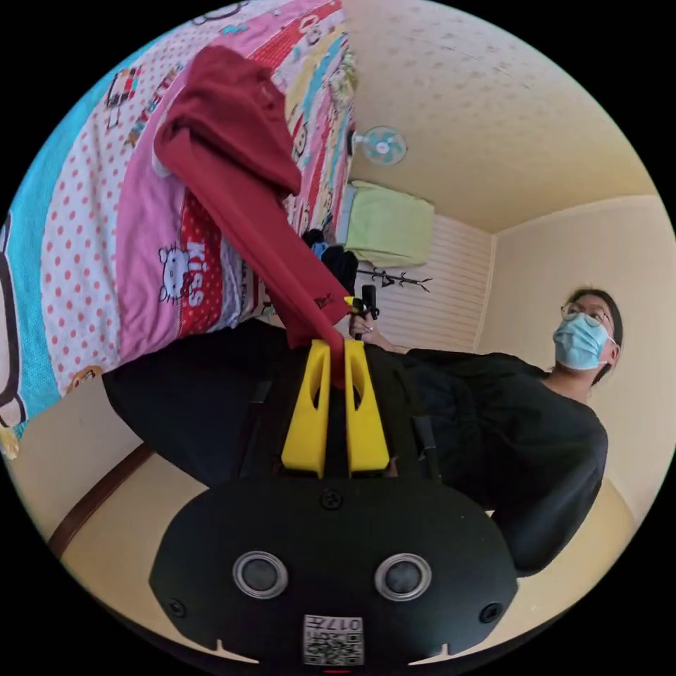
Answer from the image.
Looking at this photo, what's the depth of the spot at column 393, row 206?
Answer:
224.9 centimeters.
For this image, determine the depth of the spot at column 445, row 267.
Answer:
272.7 centimeters.
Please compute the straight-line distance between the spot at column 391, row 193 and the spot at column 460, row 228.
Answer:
126.5 centimeters.
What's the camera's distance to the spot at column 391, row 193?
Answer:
216.6 centimeters.
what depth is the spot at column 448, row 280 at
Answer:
278.4 centimeters.
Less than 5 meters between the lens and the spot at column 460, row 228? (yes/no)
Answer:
Yes.
